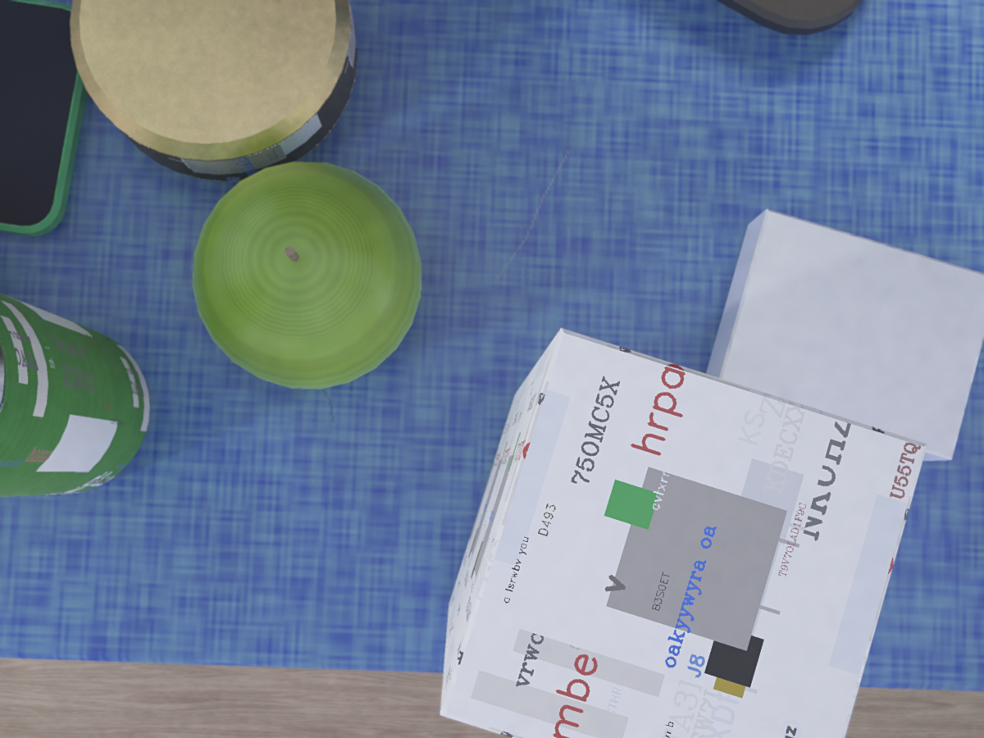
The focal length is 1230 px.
What's the depth to the box at column 853, row 329 in millimetres? No need to be exact. Digits only.
377

Is the point at column 867, row 309 more distant from the camera than 160 mm? Answer yes or no.
Yes.

Depth to the point at column 854, row 412, please. (in millimetres) No need to be exact. Digits only.
375

Work out how far the point at column 109, row 90 is from the camera's viewpoint. (in millimetres) No need to be exact. Digits only.
368

